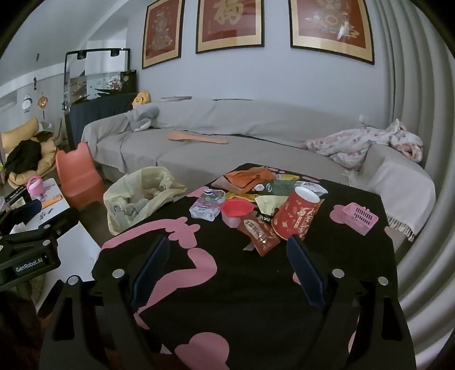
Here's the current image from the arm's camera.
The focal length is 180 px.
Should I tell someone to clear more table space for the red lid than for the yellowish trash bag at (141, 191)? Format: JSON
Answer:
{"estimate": "no"}
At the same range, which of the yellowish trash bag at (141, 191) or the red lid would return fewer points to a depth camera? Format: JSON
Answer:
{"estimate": "the red lid"}
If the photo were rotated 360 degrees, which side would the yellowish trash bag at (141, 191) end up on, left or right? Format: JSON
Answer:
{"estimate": "left"}
